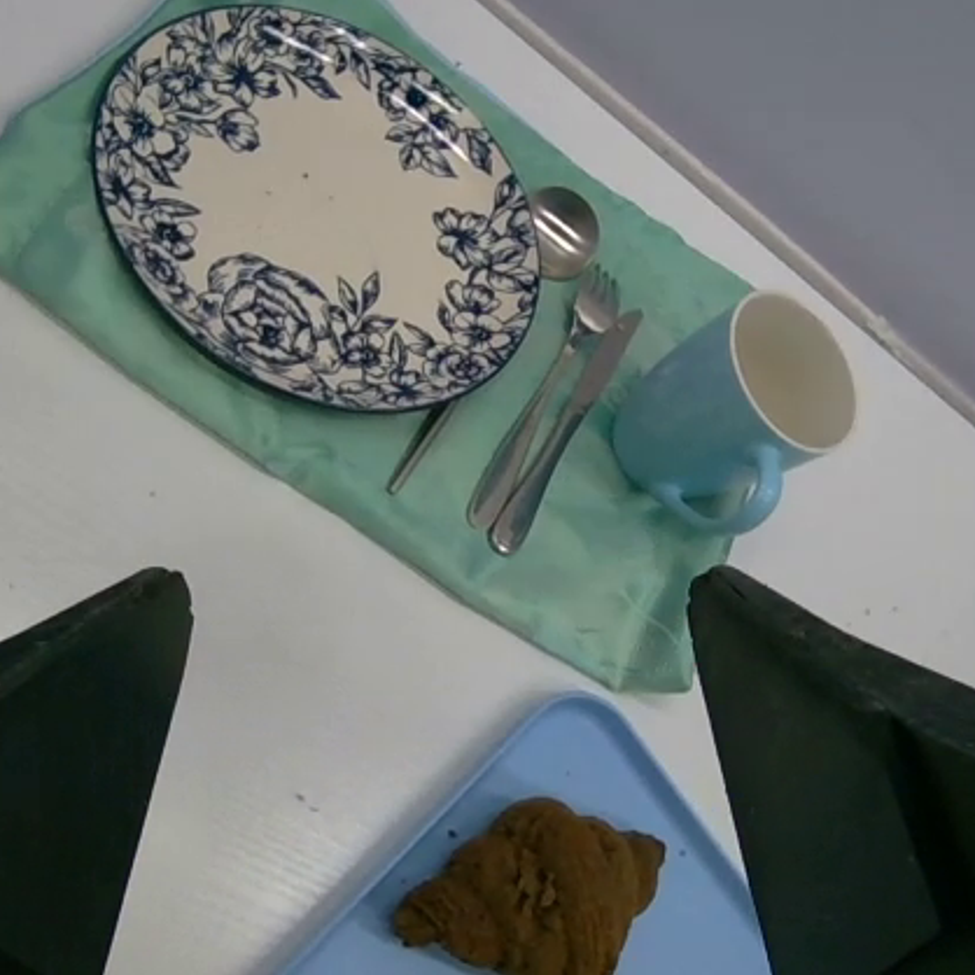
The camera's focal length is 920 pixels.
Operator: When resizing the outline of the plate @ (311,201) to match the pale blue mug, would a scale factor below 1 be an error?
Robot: no
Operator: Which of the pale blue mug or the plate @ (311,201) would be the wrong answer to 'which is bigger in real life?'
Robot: the pale blue mug
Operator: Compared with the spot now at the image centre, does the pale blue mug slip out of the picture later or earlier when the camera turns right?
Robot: later
